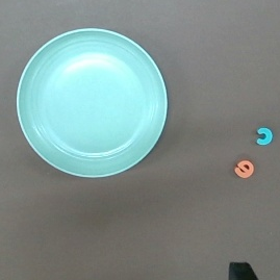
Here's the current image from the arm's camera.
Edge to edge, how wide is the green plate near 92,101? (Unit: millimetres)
Roughly 198 mm.
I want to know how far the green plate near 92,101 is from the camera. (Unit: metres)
Around 0.548 m.
